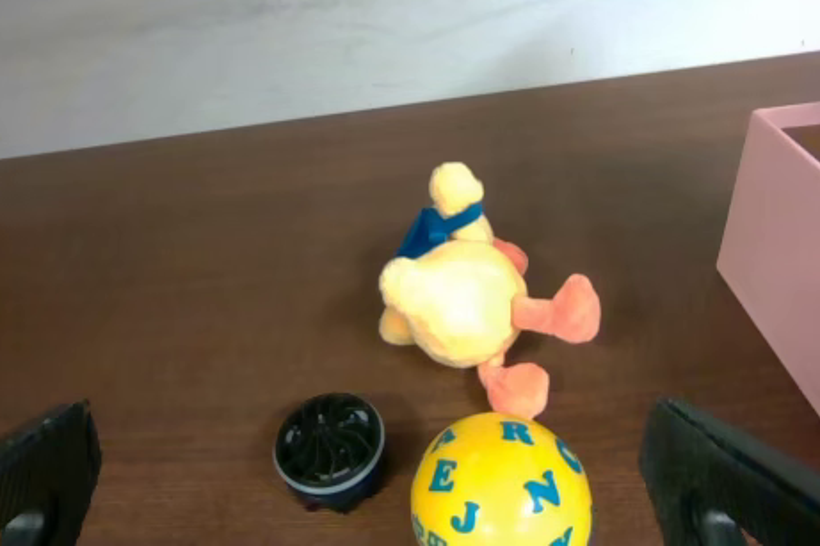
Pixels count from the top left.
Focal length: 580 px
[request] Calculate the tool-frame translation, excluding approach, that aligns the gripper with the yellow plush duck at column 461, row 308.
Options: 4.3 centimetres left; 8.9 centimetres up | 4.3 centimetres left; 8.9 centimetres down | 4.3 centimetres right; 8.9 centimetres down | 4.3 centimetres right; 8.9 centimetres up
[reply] 4.3 centimetres right; 8.9 centimetres down
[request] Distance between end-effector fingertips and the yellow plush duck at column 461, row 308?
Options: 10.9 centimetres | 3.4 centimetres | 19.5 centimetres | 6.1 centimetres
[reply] 19.5 centimetres
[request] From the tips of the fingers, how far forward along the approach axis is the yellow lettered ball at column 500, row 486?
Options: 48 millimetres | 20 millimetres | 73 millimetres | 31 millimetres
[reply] 73 millimetres
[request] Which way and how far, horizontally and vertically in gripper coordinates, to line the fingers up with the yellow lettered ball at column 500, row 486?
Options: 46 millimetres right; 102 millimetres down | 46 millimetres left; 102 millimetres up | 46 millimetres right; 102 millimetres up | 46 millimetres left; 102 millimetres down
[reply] 46 millimetres right; 102 millimetres down
